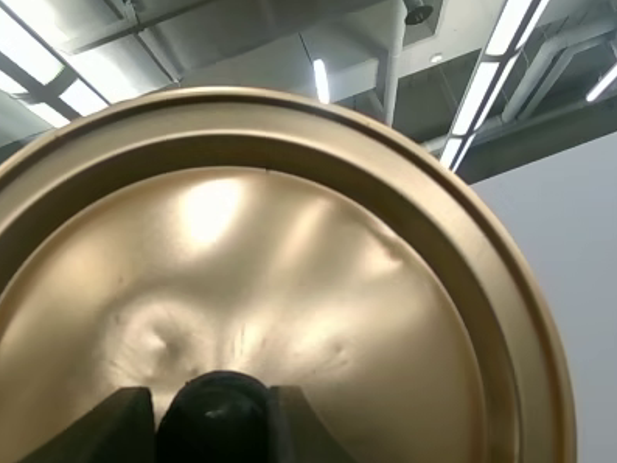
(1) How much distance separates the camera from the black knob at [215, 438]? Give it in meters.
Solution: 0.12 m
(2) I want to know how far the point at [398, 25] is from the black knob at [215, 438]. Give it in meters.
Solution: 3.23 m
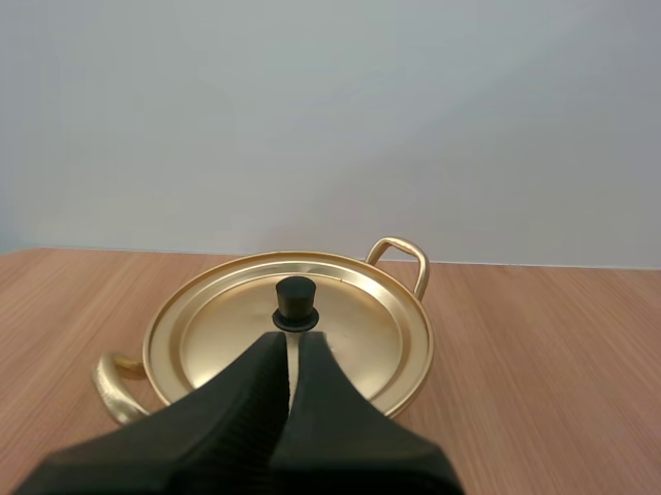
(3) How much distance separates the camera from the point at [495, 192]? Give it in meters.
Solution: 0.41 m
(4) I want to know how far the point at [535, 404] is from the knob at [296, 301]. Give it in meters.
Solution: 0.19 m
